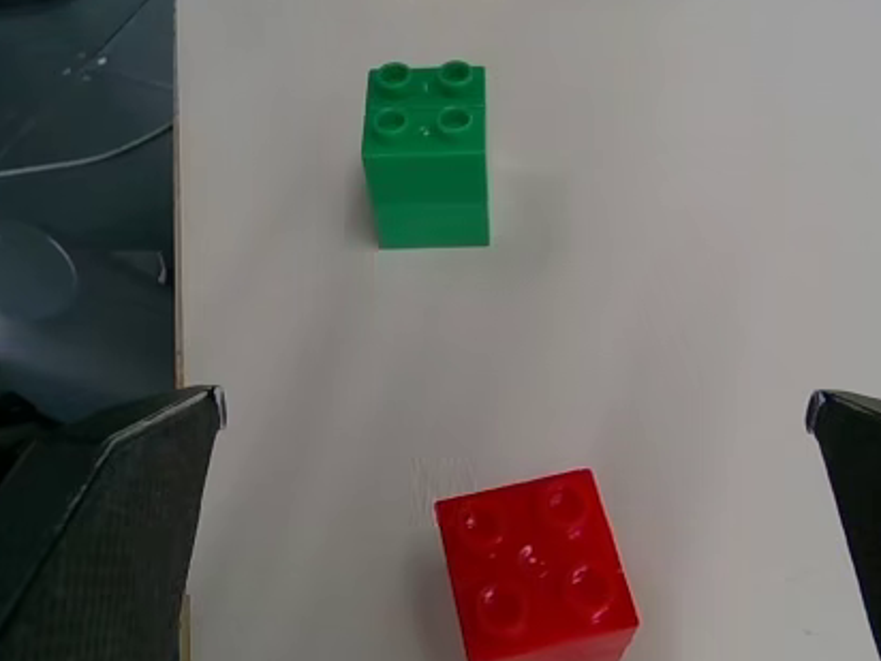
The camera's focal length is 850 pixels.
**Question:** How wide is the green cube located at (426, 114) from the gripper's point of view? Measure in centimetres.
**Answer:** 2.8 centimetres

**Question:** How long would the green cube located at (426, 114) be if I held it up to a ruler? Measure in centimetres.
**Answer:** 4.5 centimetres

